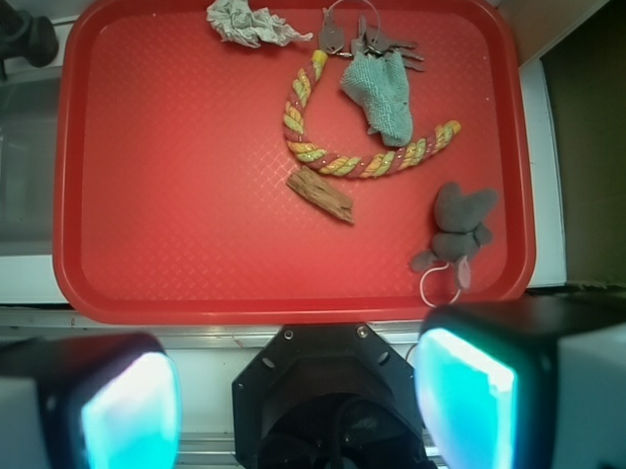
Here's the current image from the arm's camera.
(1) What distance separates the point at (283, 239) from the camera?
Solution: 28.3 centimeters
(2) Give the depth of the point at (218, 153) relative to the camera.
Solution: 28.4 centimeters
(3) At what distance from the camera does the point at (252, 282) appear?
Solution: 27.9 centimeters
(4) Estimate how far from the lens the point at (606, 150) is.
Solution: 26.0 centimeters
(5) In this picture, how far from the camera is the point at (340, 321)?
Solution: 27.3 centimeters
